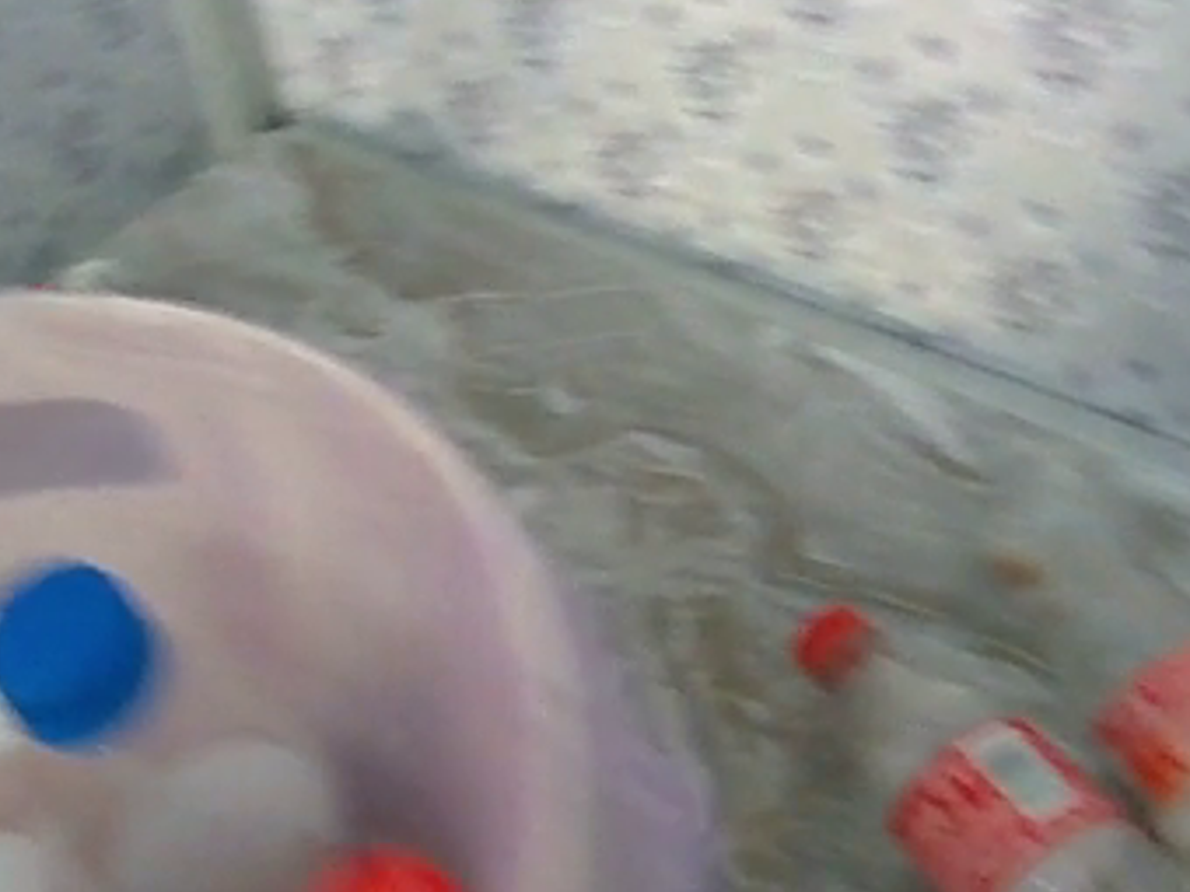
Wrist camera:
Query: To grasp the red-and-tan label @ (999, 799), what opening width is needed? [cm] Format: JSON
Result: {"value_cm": 6.3}
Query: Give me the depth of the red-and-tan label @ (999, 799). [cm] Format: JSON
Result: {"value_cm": 43.8}
